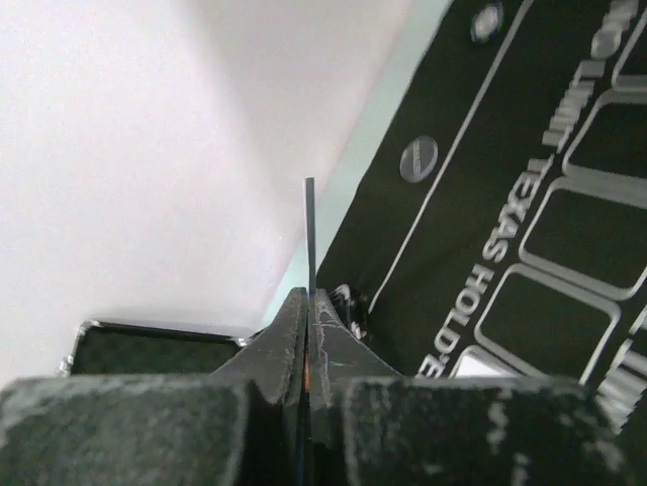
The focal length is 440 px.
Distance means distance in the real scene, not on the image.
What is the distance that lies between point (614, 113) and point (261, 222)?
1.369 ft

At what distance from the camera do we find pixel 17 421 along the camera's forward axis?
0.03m

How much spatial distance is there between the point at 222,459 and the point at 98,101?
0.52 metres

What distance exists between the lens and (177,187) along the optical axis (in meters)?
0.53

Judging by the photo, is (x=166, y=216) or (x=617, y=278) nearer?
(x=617, y=278)

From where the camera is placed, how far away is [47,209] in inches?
18.38

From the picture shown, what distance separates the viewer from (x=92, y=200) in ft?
1.60

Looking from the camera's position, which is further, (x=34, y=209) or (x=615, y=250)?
(x=34, y=209)

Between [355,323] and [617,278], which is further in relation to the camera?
[355,323]

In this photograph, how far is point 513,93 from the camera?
1.420 ft

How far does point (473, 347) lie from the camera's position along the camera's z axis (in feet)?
1.24

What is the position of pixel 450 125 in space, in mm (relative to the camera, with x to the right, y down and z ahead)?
(141, -131, 485)

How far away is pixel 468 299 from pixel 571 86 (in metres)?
0.21

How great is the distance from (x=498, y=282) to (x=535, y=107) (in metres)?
0.17

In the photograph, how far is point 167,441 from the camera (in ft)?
0.10

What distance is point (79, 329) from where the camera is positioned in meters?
0.53

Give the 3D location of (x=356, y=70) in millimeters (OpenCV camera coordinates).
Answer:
(45, -239, 604)

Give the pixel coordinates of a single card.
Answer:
(309,227)
